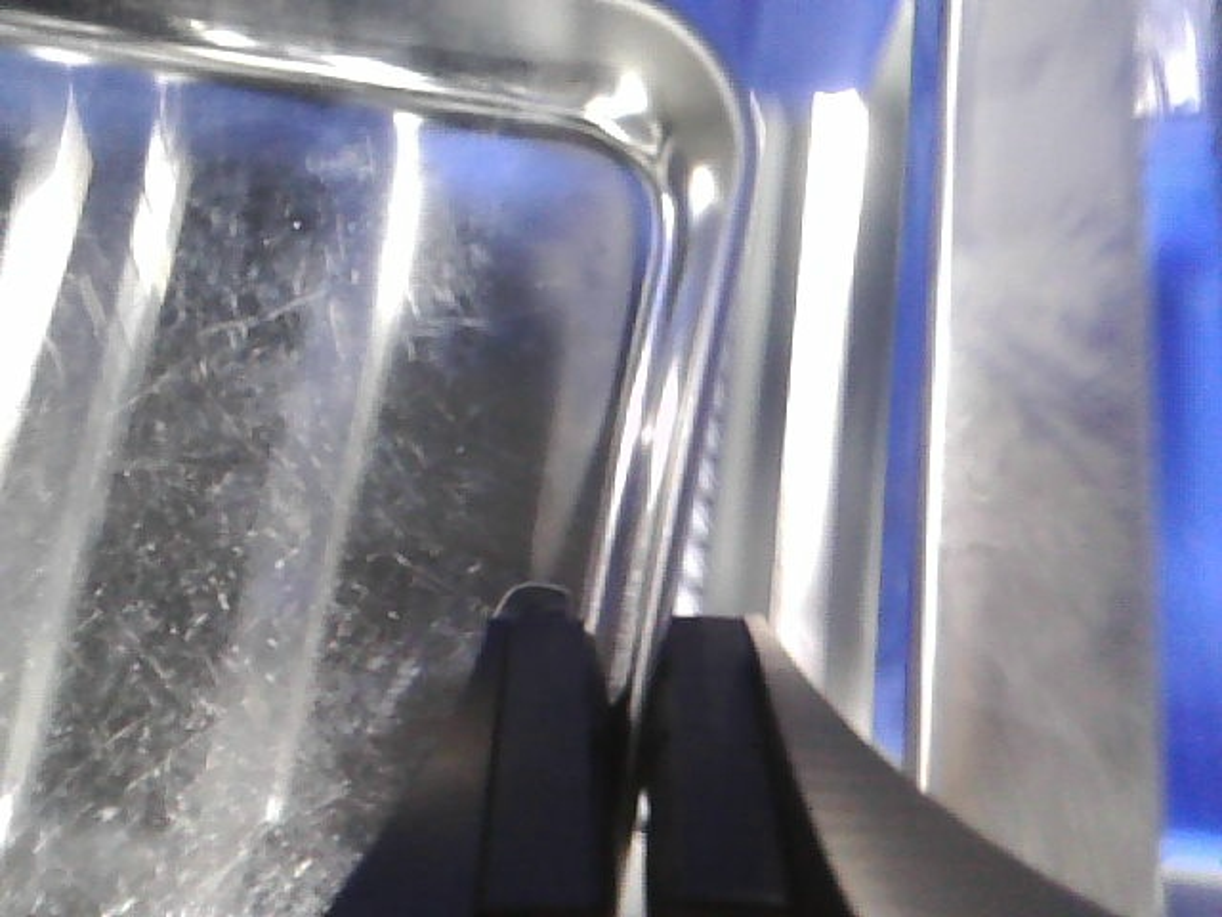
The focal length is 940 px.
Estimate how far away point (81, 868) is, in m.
0.18
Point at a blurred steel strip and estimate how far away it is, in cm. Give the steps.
Position in the image: (1043, 476)
Edges: (931, 461), (1150, 456)
Size in the image = √((1150 - 931)² + (461 - 456)²) = 219 px
Actual size ≈ 3.6 cm
Depth = focal length · actual size / size in the image = 940 · 3.6 / 219 = 15.5 cm
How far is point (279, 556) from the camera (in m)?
0.19
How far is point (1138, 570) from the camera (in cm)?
15.2
